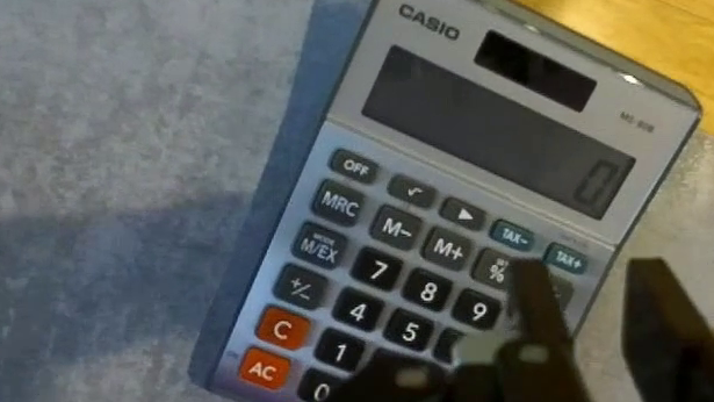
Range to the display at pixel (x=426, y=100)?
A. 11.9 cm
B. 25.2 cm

B. 25.2 cm

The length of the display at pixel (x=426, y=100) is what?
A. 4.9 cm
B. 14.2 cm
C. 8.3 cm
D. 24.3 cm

C. 8.3 cm

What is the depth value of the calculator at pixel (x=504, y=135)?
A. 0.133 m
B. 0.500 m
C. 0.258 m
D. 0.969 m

C. 0.258 m

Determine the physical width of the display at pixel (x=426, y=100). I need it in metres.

0.022 m.

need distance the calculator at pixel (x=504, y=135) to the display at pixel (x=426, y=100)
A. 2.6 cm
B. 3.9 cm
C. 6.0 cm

A. 2.6 cm

